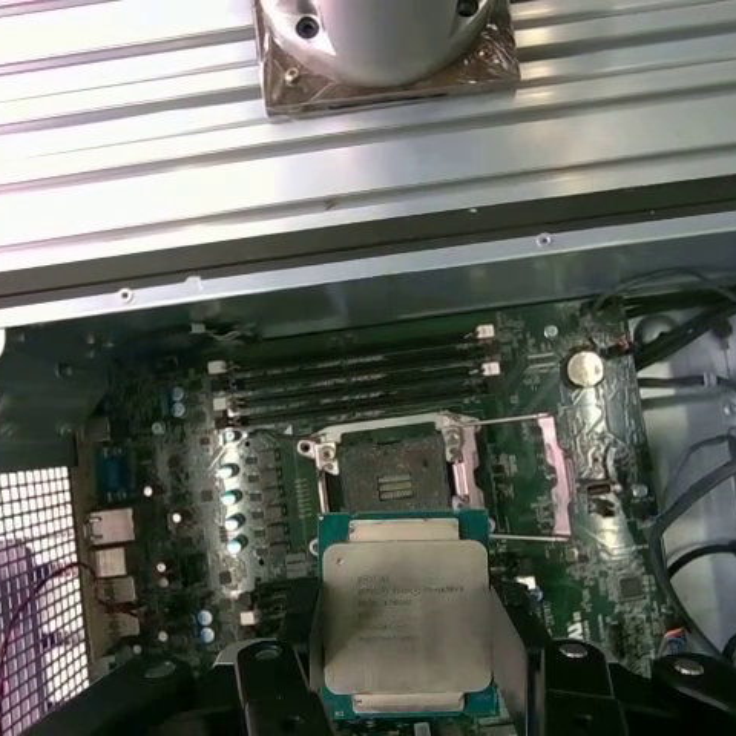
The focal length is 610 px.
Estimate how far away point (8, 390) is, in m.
0.225
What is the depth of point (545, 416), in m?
0.340
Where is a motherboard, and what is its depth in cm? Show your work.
Position in the image: (503, 413)
Edge pixels: (90, 519), (652, 484)
Apparent size = sqrt((652 - 90)^2 + (519 - 484)^2) = 563 px
Physical size ≈ 30.2 cm
Depth = focal length * physical size / apparent size = 610 * 30.2 / 563 = 32.7 cm
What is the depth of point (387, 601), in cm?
15.9
